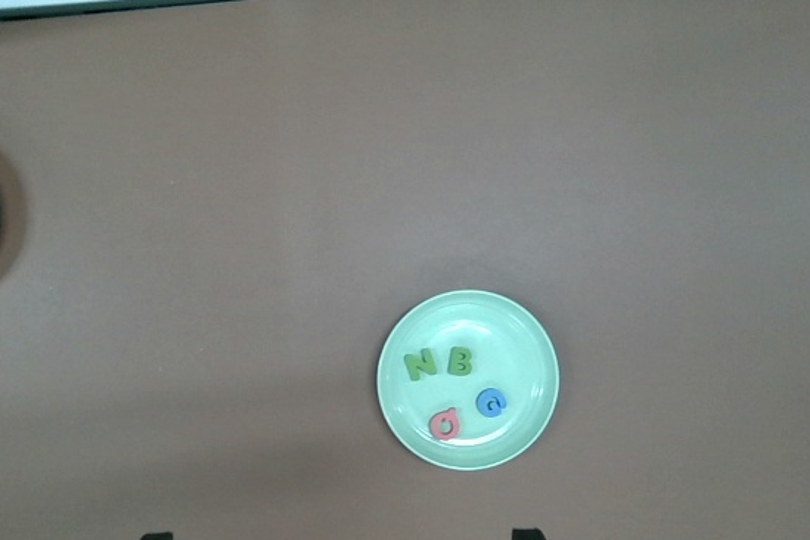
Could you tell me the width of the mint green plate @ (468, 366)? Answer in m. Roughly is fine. 0.20
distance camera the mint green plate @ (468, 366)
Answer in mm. 641
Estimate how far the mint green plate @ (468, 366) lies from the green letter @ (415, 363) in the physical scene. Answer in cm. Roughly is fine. 6
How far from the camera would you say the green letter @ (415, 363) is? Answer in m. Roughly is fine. 0.64
